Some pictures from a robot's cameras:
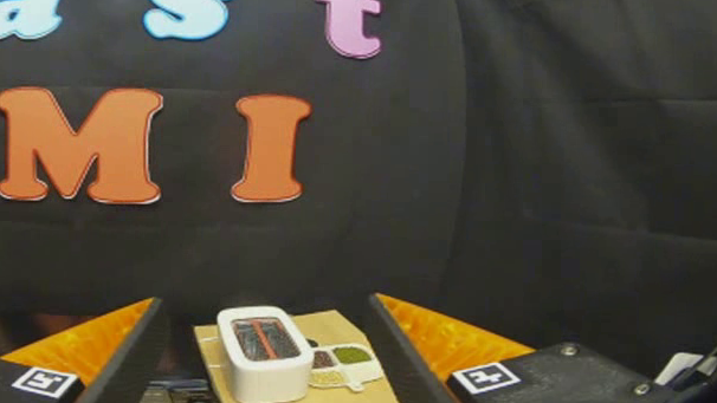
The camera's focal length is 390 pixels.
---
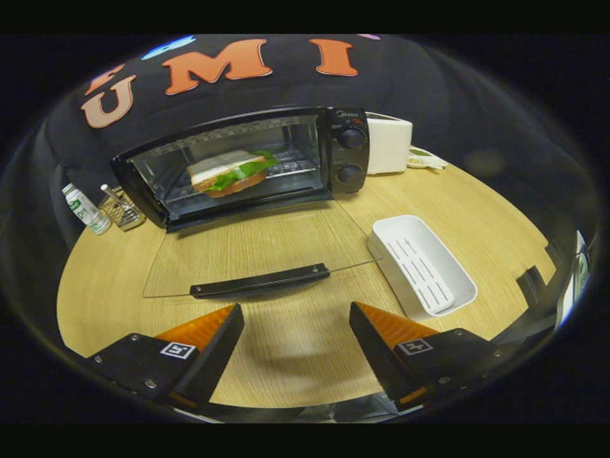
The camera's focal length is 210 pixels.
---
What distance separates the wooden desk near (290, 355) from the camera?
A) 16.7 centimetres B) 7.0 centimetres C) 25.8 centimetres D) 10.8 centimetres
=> A
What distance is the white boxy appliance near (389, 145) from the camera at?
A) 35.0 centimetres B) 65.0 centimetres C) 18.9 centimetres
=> A
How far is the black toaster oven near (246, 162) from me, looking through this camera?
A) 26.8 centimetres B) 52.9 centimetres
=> A
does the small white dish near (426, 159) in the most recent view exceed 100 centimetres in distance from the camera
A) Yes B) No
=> B
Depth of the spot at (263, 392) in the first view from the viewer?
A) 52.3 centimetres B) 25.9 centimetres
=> A
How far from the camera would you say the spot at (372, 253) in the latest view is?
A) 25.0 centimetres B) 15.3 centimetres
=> A
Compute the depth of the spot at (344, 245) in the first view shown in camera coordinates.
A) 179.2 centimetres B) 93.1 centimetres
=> B
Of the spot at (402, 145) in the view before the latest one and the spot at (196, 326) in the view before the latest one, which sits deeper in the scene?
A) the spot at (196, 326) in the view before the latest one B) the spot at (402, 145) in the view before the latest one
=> B
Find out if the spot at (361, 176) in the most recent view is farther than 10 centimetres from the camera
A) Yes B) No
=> A
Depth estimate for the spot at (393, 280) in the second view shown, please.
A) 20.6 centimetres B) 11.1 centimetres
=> A
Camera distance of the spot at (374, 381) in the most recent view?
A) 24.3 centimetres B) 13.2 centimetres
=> B
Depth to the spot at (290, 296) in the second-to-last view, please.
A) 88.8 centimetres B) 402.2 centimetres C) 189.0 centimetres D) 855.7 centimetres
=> A
